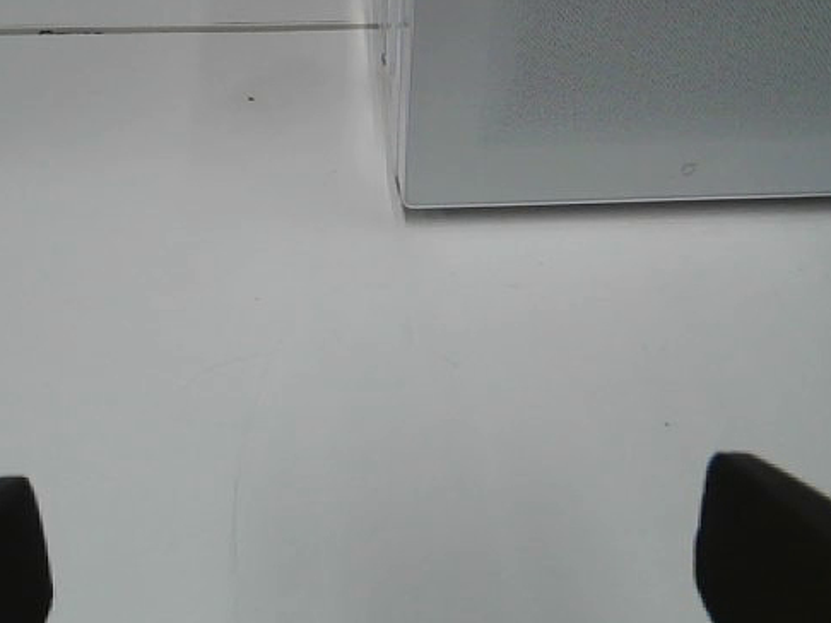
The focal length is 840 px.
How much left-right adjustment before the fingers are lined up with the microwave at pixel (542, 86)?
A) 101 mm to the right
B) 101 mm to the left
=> A) 101 mm to the right
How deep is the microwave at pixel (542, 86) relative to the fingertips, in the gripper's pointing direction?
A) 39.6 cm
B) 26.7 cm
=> A) 39.6 cm
